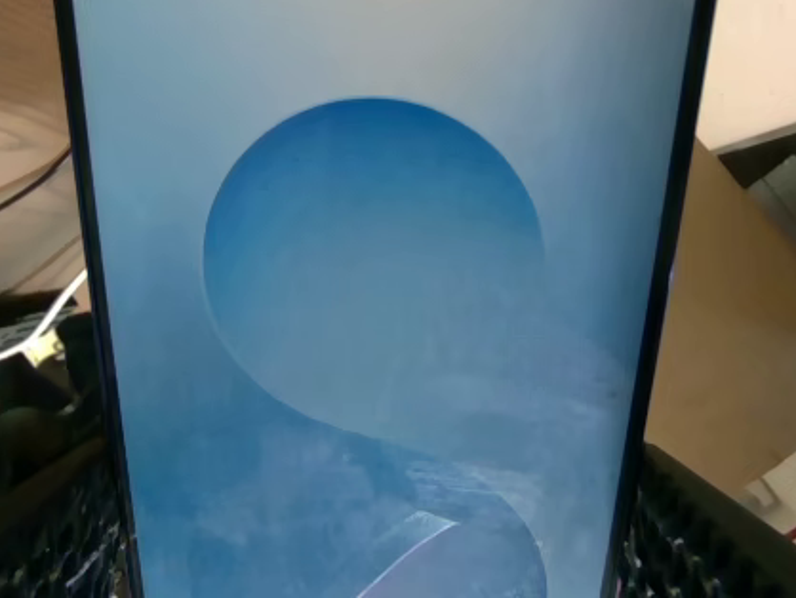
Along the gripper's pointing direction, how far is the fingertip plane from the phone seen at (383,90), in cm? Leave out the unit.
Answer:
0.6
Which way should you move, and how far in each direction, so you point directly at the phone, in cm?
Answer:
0.2 right; 5.7 up
